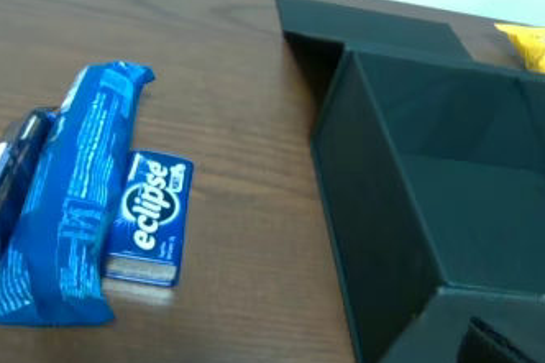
The lateral move that lines the hand up with the blue packet near x=145, y=238 is 3.2 centimetres to the left.
Along where the gripper points, the separation between its tips and the long blue wrapper near x=46, y=286 is 11.3 centimetres.
With respect to the gripper tips, the lateral displacement of the long blue wrapper near x=46, y=286 is 7.0 centimetres to the left.
Only counting the approach direction, the blue packet near x=145, y=238 is forward of the fingertip plane by 15.4 centimetres.
